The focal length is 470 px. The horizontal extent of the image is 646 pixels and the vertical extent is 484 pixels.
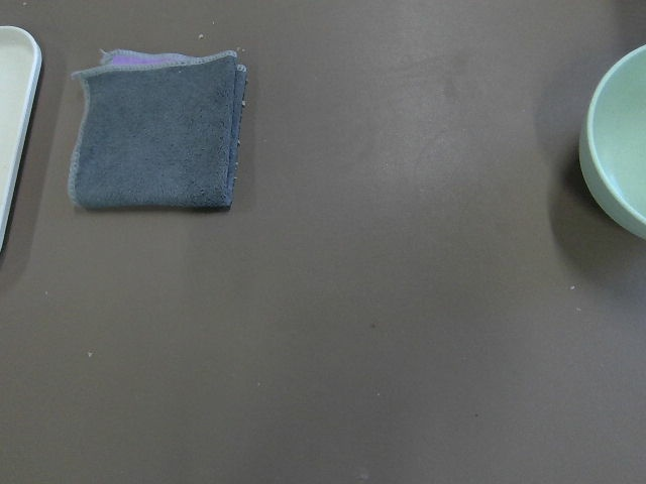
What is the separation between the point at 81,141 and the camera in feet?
1.19

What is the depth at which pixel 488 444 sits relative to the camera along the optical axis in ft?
0.96

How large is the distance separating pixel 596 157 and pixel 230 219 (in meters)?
0.24

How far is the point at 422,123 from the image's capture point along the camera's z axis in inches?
13.73

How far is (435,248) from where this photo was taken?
12.80 inches

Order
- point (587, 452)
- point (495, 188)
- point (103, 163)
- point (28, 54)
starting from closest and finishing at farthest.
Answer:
point (587, 452), point (495, 188), point (103, 163), point (28, 54)

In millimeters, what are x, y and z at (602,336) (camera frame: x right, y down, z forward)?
(179, 62, 300)

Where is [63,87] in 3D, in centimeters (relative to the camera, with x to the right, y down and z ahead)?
(-22.0, -12.9, 39.2)

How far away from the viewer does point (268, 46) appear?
38.0 centimetres

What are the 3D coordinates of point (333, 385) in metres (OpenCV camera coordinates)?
(0.006, 0.097, 0.310)

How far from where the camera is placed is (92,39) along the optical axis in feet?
1.31

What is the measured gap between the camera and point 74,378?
1.082 ft

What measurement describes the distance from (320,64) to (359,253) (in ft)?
0.52

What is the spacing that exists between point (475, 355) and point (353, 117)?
193mm

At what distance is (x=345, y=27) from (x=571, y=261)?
0.25 metres

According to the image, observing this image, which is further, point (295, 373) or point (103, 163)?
point (103, 163)

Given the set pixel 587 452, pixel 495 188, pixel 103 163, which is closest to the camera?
pixel 587 452

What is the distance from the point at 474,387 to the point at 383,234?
11.8cm

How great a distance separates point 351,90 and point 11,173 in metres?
0.27

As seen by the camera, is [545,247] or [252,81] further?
[252,81]

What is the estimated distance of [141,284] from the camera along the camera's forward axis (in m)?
0.34

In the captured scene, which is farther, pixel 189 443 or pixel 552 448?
pixel 189 443

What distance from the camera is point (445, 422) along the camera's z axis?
297 mm
